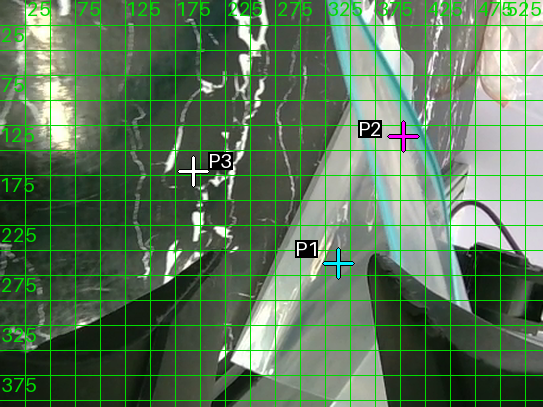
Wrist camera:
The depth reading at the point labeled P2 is 0.18 m.
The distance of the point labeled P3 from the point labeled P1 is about 0.20 m.
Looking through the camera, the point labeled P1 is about 0.37 m away.
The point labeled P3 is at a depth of 0.20 m.
